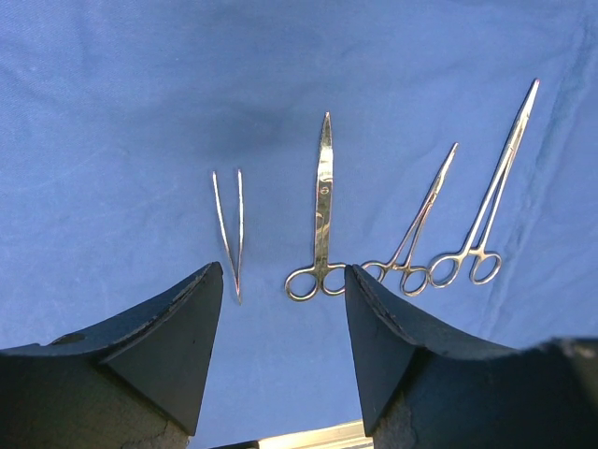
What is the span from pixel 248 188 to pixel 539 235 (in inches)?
9.54

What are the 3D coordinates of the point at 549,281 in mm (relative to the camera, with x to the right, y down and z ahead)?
(230, 47, 330)

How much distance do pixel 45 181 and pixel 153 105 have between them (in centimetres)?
7.4

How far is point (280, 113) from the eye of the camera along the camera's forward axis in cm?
20.9

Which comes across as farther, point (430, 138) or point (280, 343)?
point (280, 343)

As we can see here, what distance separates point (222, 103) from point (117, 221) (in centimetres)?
9.5

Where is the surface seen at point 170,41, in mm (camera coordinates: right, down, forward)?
(-63, -92, 180)

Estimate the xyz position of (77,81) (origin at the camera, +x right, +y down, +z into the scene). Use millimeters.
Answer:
(-109, -73, 180)

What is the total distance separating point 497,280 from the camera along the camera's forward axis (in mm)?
314

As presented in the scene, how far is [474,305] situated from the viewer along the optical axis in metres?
0.324

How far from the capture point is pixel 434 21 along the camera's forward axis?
0.201 m

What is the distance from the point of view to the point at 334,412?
0.359 metres

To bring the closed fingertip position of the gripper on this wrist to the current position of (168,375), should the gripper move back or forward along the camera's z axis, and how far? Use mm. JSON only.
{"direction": "back", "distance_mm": 61}

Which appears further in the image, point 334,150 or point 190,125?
point 334,150

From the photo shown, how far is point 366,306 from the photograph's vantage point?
0.339 feet

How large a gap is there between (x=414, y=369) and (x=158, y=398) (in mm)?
57

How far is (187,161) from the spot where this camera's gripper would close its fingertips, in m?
0.101

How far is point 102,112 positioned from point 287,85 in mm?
98

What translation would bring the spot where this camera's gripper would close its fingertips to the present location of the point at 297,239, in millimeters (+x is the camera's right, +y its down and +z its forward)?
(5, -9, 103)

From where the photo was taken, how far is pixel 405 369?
68mm

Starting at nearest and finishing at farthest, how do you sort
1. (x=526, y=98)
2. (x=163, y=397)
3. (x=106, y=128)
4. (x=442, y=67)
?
1. (x=163, y=397)
2. (x=106, y=128)
3. (x=442, y=67)
4. (x=526, y=98)

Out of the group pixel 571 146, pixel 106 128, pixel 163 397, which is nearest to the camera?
pixel 163 397

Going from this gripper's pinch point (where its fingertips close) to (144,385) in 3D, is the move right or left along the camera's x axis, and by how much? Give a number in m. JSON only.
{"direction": "left", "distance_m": 0.026}

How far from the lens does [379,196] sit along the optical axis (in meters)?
0.250

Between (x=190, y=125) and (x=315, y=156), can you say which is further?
(x=315, y=156)

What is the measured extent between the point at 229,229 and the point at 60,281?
0.364 ft

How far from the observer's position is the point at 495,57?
0.716 ft
